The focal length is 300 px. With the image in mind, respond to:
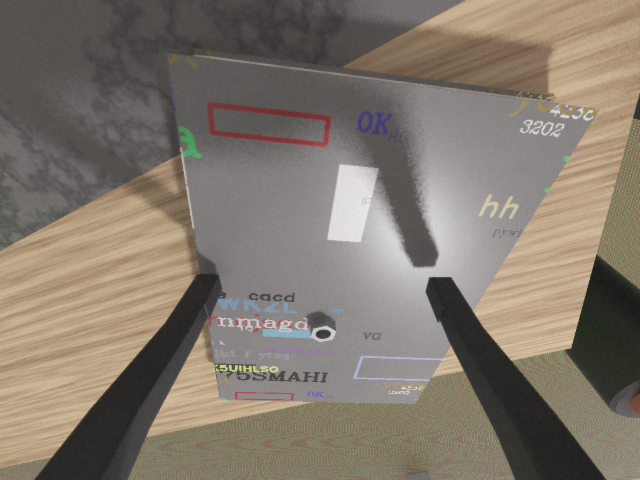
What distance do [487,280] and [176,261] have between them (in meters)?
0.170

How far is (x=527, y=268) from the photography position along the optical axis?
0.606 ft

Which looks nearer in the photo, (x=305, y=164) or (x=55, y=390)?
(x=305, y=164)

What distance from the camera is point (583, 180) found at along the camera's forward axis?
0.492 feet

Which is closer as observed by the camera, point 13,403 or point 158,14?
point 158,14

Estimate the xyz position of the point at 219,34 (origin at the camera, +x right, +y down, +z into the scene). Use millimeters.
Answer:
(-37, -75, 109)

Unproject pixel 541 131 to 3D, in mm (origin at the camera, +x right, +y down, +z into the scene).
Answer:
(82, -40, 110)

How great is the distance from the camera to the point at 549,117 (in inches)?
4.23

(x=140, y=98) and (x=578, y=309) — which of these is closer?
(x=140, y=98)

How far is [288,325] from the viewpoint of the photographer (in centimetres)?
17.1

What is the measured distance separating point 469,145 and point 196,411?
0.306 metres

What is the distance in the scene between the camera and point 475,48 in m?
0.115

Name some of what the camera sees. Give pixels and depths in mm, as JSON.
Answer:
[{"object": "nut", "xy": [323, 333], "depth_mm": 171}, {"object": "book", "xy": [351, 213], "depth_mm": 128}]

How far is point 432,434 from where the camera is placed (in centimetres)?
208.8

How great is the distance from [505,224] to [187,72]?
0.457 ft

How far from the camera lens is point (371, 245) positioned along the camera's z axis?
139 mm

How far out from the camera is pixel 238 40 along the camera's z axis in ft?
0.361

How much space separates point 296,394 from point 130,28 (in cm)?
22.4
